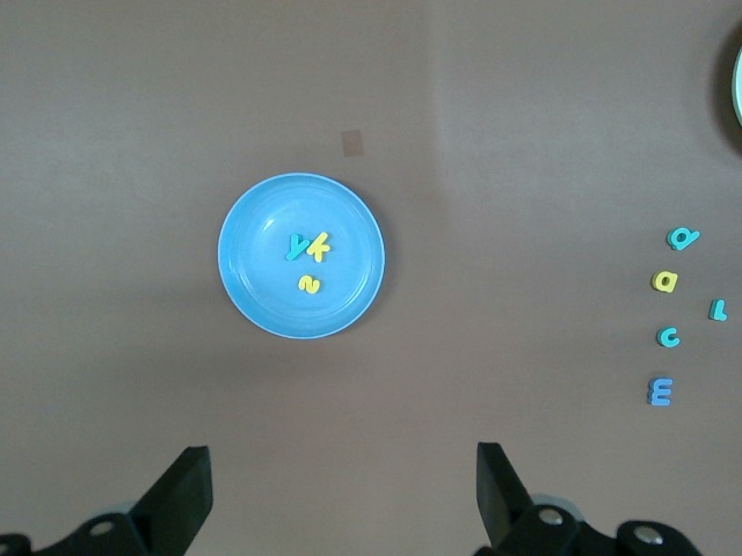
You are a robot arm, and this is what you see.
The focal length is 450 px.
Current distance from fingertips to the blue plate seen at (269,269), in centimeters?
41.3 centimeters
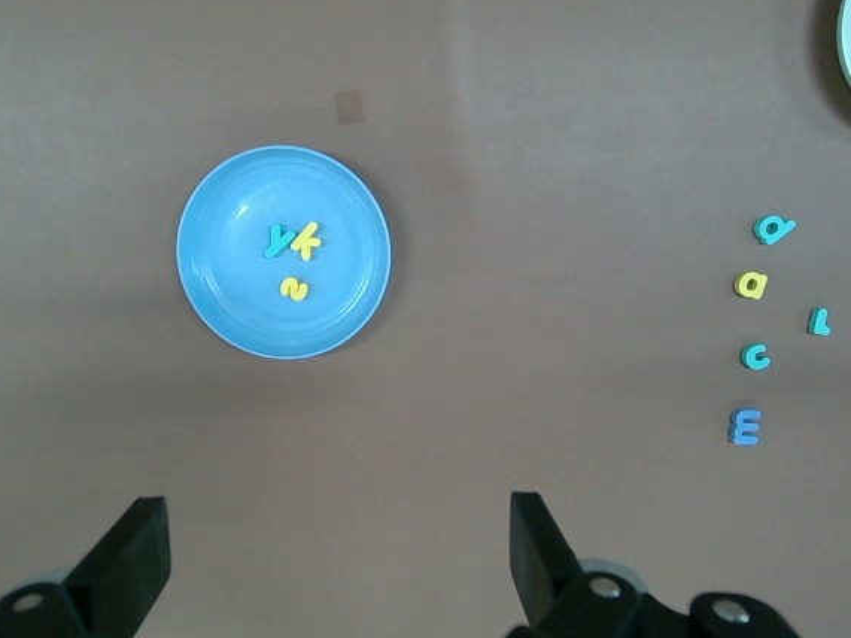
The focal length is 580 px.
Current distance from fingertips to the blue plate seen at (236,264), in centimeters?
41.5 centimeters
